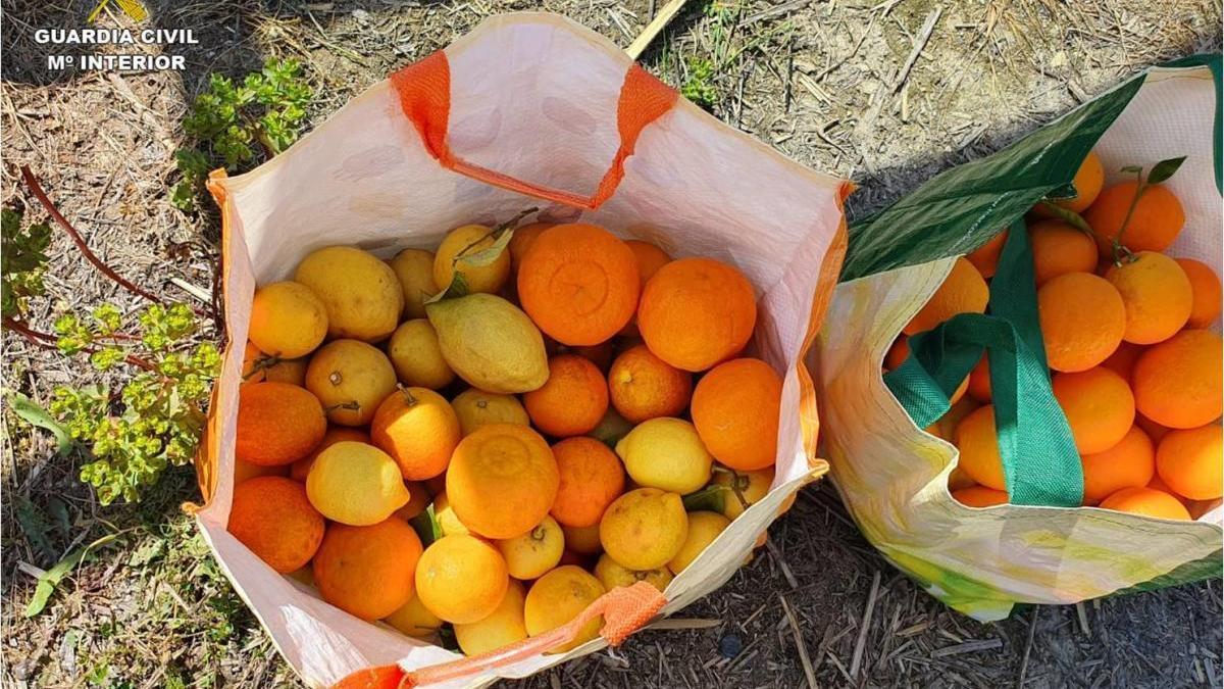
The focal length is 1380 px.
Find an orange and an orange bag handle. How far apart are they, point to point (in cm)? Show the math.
Orange: pixel (579, 284), depth ≈ 91.6 cm
Orange bag handle: pixel (435, 121), depth ≈ 90.1 cm
Gap in the image plane ≈ 14.1 cm
Depth gap = 91.6 - 90.1 = 1.5 cm
Total distance = √(gap in the image plane² + depth gap²) = √(14.1² + 1.5²) = 14.2 cm
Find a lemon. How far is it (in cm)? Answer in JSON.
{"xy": [490, 343], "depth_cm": 91.3}
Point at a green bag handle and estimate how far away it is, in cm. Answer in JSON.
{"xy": [1009, 383], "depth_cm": 87.9}
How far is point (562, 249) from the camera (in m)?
0.919
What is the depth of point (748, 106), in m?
1.227
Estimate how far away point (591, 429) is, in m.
0.980
